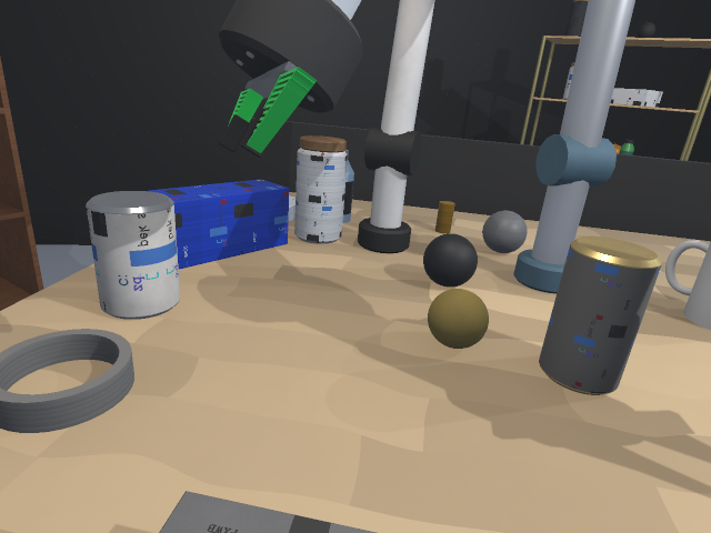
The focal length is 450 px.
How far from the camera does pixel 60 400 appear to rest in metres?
0.289

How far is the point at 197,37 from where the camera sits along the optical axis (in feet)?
7.264

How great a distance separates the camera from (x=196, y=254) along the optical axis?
0.562 metres

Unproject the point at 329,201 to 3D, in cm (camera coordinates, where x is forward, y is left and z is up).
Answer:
(65.7, 3.8, 9.4)

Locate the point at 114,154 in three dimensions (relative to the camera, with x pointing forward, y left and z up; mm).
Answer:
(2331, 1241, 576)

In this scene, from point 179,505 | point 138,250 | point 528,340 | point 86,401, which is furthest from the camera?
point 528,340

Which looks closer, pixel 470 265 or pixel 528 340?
pixel 528 340

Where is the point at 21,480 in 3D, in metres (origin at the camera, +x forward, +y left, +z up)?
(0.258, 0.191, -0.122)

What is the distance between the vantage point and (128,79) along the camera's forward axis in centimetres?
221.8

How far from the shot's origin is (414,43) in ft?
1.961

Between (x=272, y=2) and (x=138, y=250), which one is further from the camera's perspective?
(x=138, y=250)

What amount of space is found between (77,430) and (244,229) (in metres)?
0.348

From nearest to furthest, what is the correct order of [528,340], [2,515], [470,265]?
[2,515] → [528,340] → [470,265]

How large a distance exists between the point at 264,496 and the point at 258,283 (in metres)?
0.300

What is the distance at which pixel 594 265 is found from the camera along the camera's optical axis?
346mm

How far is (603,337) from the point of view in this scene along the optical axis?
14.03 inches

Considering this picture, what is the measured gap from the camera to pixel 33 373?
1.137ft

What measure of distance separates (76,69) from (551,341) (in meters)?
2.527

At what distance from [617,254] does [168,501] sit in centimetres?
34.7

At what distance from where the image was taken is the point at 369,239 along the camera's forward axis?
2.180ft

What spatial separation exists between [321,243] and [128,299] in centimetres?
31.5

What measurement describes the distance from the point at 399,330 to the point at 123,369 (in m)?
0.249

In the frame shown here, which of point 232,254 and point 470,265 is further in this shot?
point 232,254
